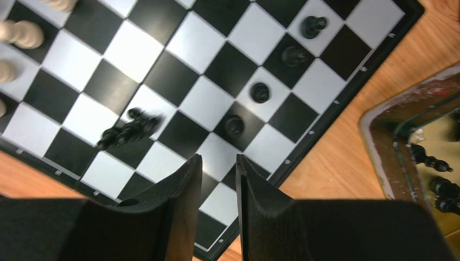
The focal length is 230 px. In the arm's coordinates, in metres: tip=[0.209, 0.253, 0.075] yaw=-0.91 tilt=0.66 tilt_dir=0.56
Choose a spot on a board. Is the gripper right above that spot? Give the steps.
Board: pixel (170, 57)
Where the gripper would land: (216, 142)
Gap right in the picture ≈ -0.034 m
Gap up in the picture ≈ 0.066 m
Picture right, in the arm's axes = (cos(yaw), sin(yaw)) = (cos(-0.91), sin(-0.91)) = (0.614, -0.790)
Picture up, in the arm's axes = (-sin(yaw), cos(yaw)) = (0.790, 0.614)
Move = gap right × picture right + gap up × picture up = -0.034 × (0.614, -0.790) + 0.066 × (0.790, 0.614) = (0.031, 0.067) m
New position = tip + move = (0.209, 0.253) + (0.031, 0.067) = (0.240, 0.320) m
Length of the move = √(0.031² + 0.067²) = 0.074 m
Lined up (within 0.02 m)? 0.074 ≥ 0.02, so no
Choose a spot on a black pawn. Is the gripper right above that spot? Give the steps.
Black pawn: pixel (259, 91)
Where the gripper would land: (216, 142)
Gap right in the picture ≈ 0.031 m
Gap up in the picture ≈ 0.042 m
Picture right, in the arm's axes = (cos(yaw), sin(yaw)) = (cos(-0.91), sin(-0.91)) = (0.614, -0.790)
Picture up, in the arm's axes = (-sin(yaw), cos(yaw)) = (0.790, 0.614)
Move = gap right × picture right + gap up × picture up = 0.031 × (0.614, -0.790) + 0.042 × (0.790, 0.614) = (0.052, 0.001) m
New position = tip + move = (0.209, 0.253) + (0.052, 0.001) = (0.261, 0.254) m
Length of the move = √(0.052² + 0.001²) = 0.052 m
Lined up (within 0.02 m)? 0.052 ≥ 0.02, so no
